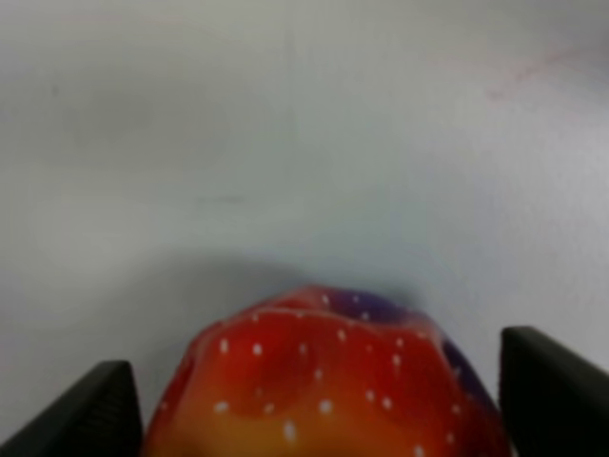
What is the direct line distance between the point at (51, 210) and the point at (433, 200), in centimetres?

8.6 centimetres.

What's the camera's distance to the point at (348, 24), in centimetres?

12.7 centimetres.

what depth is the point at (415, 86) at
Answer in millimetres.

127 millimetres.

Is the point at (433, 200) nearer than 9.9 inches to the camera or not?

Yes.

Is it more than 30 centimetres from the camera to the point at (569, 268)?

No.

